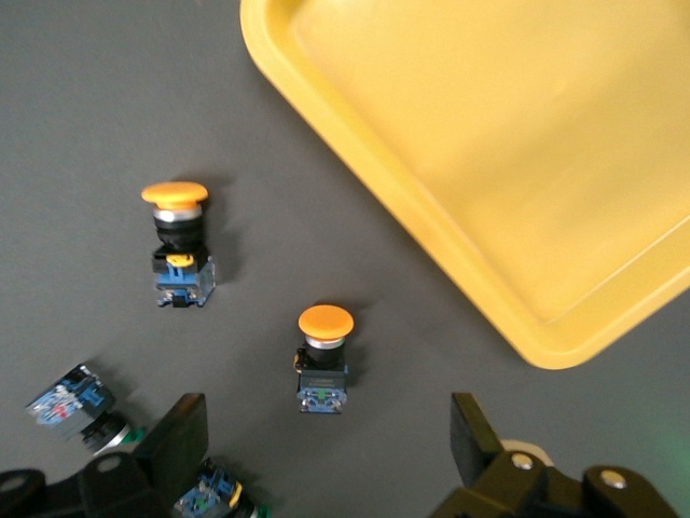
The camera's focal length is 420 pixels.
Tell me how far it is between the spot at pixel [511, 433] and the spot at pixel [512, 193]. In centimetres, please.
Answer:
21.6
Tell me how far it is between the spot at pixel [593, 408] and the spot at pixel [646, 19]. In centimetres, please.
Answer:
29.9
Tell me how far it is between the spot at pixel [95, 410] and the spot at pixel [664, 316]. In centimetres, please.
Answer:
45.5
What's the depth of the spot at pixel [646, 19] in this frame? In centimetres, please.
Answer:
25.6
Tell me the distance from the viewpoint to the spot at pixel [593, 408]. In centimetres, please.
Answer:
36.2
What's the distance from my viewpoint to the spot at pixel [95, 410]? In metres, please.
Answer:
0.318
